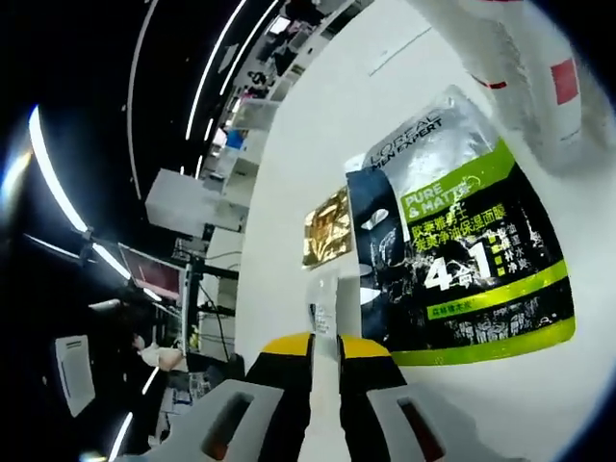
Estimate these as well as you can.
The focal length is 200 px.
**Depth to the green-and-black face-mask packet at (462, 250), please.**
79 millimetres

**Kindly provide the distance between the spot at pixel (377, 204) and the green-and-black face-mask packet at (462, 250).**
68 millimetres

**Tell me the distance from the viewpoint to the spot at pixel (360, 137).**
180 millimetres

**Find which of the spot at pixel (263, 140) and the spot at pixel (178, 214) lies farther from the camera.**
the spot at pixel (178, 214)

